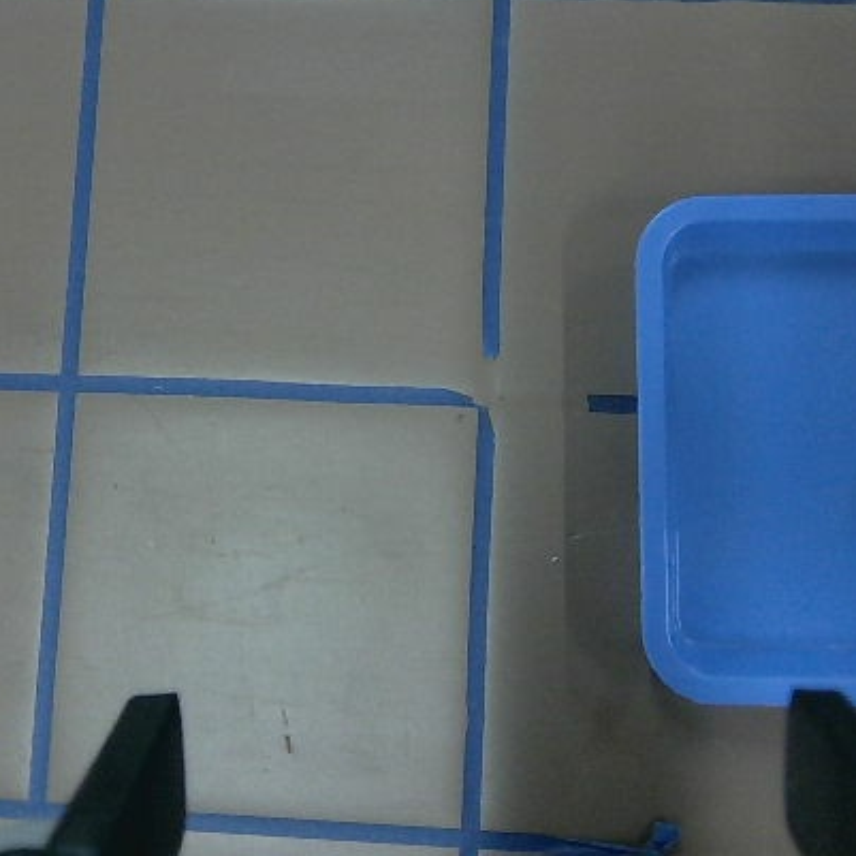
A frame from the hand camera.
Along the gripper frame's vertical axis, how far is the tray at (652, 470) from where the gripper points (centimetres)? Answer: Down by 4.4 cm.
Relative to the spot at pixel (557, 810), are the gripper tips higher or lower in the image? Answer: Higher.
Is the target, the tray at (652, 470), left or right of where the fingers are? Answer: Right.
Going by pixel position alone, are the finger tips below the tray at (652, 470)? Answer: Yes.
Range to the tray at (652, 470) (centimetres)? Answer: 51.6 cm.
